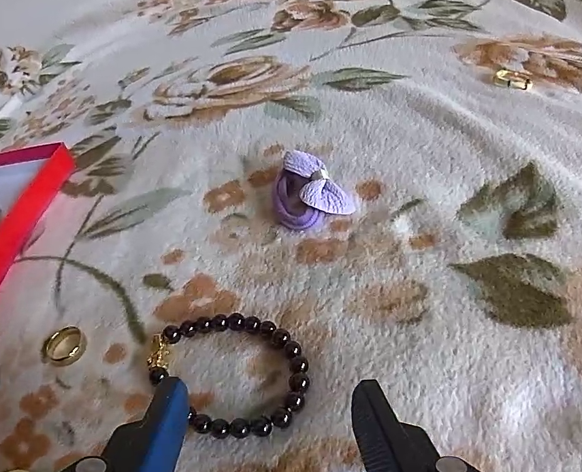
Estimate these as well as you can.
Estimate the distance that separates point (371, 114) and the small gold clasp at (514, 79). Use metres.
0.12 m
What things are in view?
A beaded bracelet, gold rings, a purple hair tie, part of a red box, a floral blanket and the gripper's jaws are in view.
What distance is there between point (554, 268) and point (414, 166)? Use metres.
0.09 m
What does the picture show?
A gripper is over a floral blanket with a dark beaded bracelet, gold rings, a purple hair tie with a bow and the edge of a red box on it.
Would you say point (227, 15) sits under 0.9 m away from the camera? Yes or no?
yes
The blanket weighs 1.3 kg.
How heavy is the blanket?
The blanket weighs 1.3 kg.
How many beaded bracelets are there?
There is one beaded bracelet.
